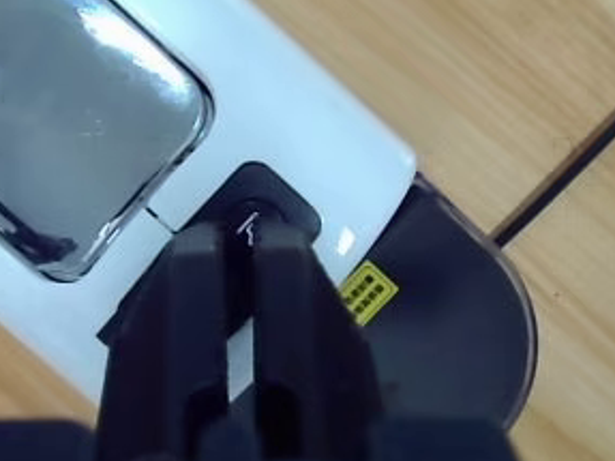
- In terms of distance from the camera, by what margin does the spot at column 562, row 260 exceed the spot at column 346, row 206?
- 230 mm
- Guess how far the spot at column 461, row 9 is from the lens.
- 351 mm
- Q: distance between the spot at column 530, row 112 and the spot at column 215, row 50?
- 264 mm
- Is the separation between the spot at column 215, row 50 and the camera under 200 mm? Answer yes or no.
- yes
